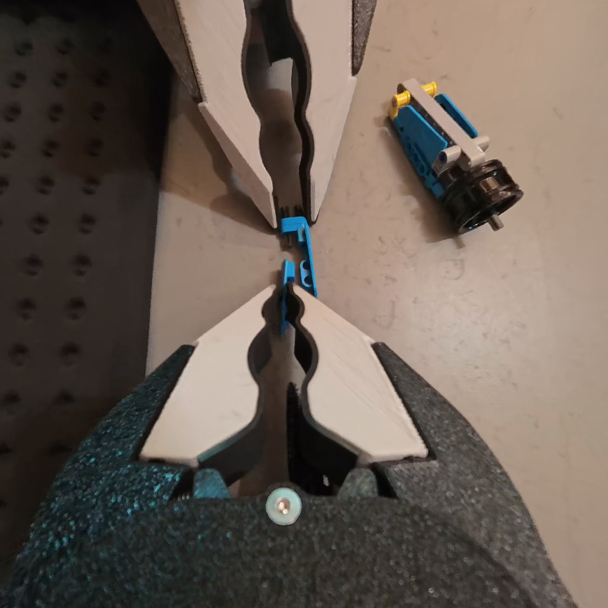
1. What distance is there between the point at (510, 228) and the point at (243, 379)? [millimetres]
175 mm
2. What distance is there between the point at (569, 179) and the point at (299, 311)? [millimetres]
185 mm
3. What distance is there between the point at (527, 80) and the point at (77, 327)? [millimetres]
293 mm
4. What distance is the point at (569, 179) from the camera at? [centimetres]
18.5 cm
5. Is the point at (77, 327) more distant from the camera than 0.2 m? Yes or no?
no
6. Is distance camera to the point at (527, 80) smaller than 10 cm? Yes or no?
no
